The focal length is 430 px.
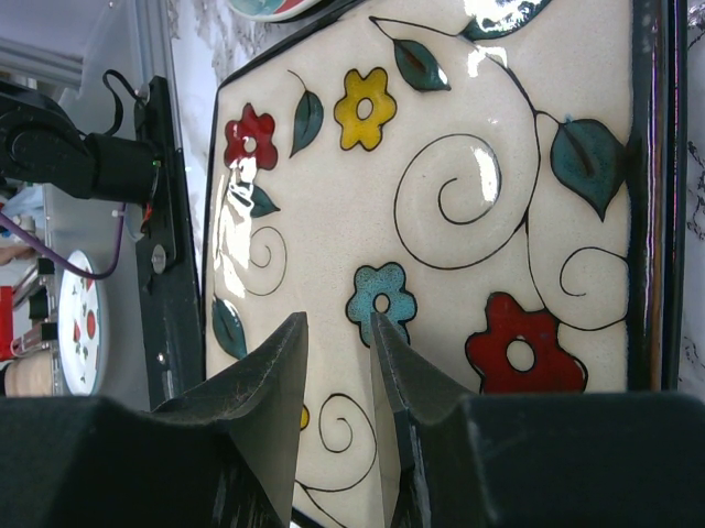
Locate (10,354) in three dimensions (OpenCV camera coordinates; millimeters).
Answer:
(-740, 190, 916)

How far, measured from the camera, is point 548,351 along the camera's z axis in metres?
0.12

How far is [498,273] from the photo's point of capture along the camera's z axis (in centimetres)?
13.4

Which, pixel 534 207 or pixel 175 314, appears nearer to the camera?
pixel 534 207

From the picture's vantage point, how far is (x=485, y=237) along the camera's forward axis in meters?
0.14

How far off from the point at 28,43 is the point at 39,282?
41.0 cm

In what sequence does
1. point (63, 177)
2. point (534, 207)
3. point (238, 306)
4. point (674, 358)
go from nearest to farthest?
1. point (674, 358)
2. point (534, 207)
3. point (238, 306)
4. point (63, 177)

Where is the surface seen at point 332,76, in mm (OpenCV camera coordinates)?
(-10, -82, 186)

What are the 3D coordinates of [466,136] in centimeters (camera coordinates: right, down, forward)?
(3.7, -4.3, 14.4)

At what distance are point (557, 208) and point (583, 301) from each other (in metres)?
0.03

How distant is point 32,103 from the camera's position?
1.113 feet

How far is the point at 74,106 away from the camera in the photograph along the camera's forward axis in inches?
26.62

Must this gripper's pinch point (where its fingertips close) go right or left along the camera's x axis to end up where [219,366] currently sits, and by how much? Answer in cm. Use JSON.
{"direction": "left", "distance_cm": 6.9}

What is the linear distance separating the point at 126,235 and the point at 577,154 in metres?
0.52

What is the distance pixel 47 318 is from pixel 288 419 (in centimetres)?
85.7

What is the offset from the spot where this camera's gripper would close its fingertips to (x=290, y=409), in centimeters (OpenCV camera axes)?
(-1.0, 1.6, -4.1)

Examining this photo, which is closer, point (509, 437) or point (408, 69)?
point (509, 437)

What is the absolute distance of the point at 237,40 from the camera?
0.35 metres

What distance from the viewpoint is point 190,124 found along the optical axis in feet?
1.33

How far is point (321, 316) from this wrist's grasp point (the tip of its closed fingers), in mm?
44

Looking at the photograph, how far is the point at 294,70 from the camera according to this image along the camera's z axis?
0.20 meters

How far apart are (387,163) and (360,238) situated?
0.03 meters

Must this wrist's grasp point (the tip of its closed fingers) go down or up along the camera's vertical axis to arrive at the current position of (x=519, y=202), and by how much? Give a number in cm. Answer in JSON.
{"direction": "up", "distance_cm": 3.9}

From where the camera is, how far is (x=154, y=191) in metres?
0.42

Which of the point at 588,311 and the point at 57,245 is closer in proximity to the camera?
the point at 588,311

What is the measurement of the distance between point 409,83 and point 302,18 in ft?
0.51

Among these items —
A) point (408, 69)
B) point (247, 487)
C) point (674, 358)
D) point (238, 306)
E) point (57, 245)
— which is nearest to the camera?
point (247, 487)
